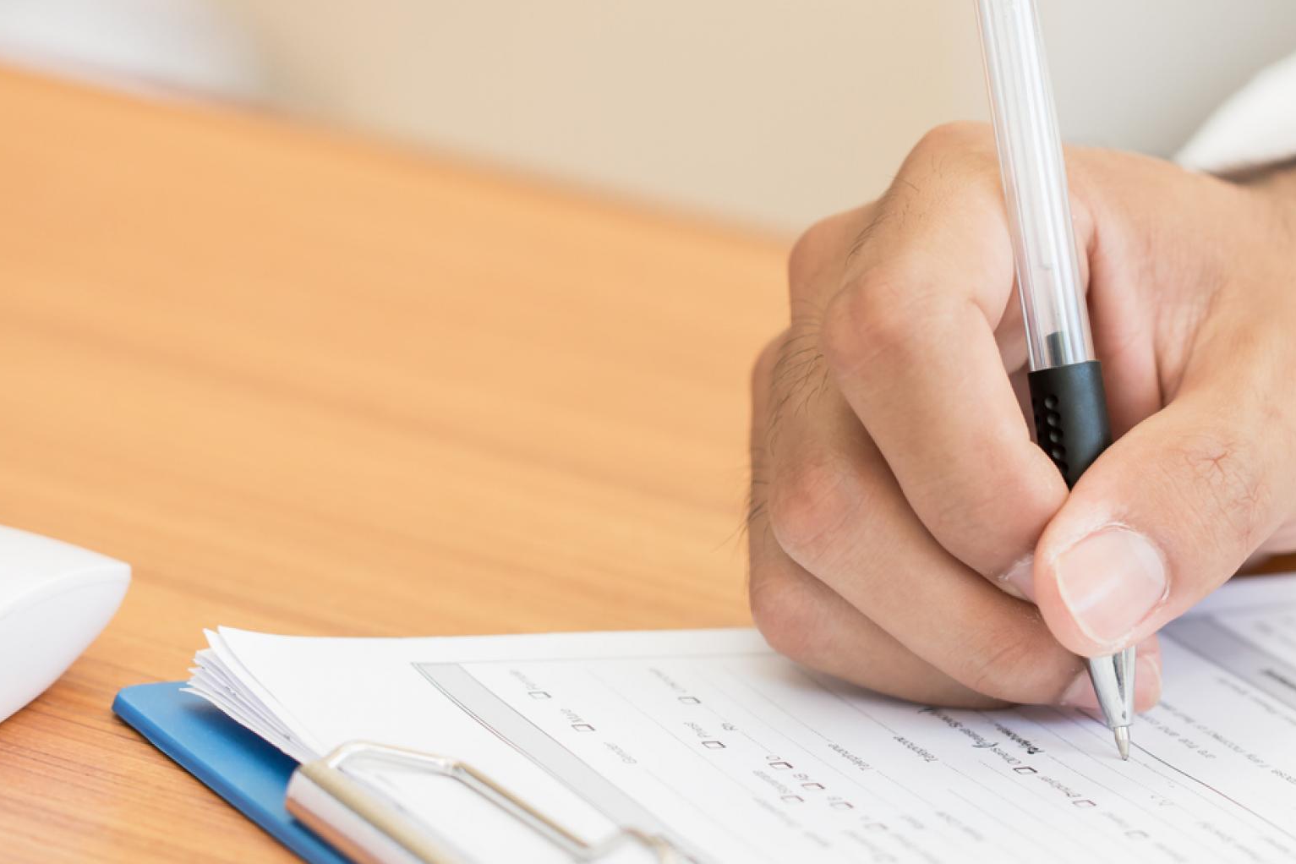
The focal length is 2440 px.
width of the black rubber pen grip at x=1069, y=414? In millimetres, please. Number only.
Answer: 10
